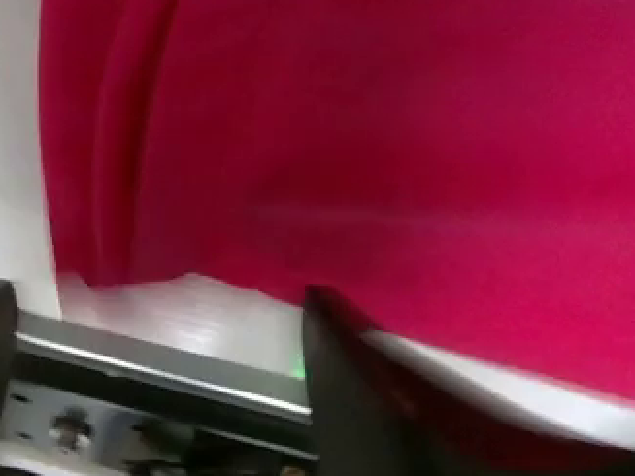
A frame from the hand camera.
From the camera, how far is the spot at (354, 146)? Measure in cm.
13.5
Determine the additional camera distance of the spot at (105, 430) over the spot at (439, 319). Measure in cm.
7.9
How far into the scene is the spot at (134, 45), counting from the camera? Measure in cm.
12.0
Could you estimate how far the spot at (519, 272) is from the camera? Measure in cm.
16.1
What's the camera's distance to the spot at (546, 257)? Measure in cm.
15.5
Checking: how far is the spot at (294, 113) from the spot at (134, 45)? Measure in cm.
2.9
